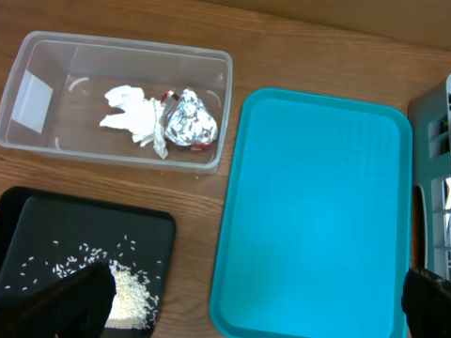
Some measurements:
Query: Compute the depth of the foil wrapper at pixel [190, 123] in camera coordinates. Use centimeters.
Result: 49
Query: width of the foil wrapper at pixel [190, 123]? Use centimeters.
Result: 8
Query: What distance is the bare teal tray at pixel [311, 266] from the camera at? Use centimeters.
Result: 49
